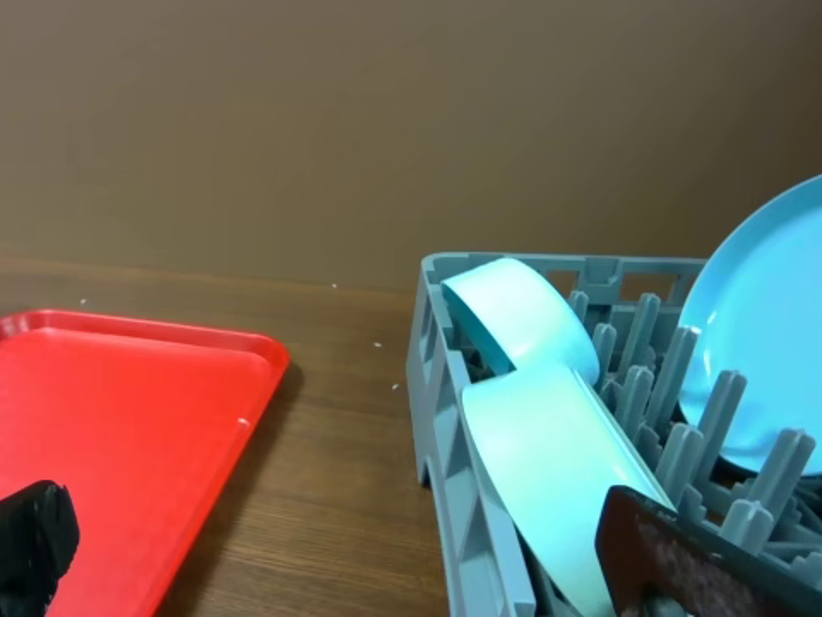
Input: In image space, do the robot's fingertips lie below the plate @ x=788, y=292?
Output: Yes.
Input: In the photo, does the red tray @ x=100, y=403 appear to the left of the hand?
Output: yes
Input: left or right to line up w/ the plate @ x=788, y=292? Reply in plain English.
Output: Relative to the end effector, the plate @ x=788, y=292 falls on the right.
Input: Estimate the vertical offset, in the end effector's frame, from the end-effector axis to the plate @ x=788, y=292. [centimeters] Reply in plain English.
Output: The TCP, moving up or down in the end effector's frame to center on the plate @ x=788, y=292, needs to go 7.2 cm down.
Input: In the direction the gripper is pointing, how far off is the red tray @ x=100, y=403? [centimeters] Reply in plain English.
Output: Ignoring sideways offset, the red tray @ x=100, y=403 is ahead of the fingertips along the gripper's axis by 29.6 cm.
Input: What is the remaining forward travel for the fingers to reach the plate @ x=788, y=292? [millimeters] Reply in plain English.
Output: To be level with the plate @ x=788, y=292, the gripper must still advance 268 mm.
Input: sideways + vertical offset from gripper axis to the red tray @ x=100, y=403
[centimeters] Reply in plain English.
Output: To center the red tray @ x=100, y=403 on the tool axis, the gripper moves 18.6 cm left and 18.2 cm down.
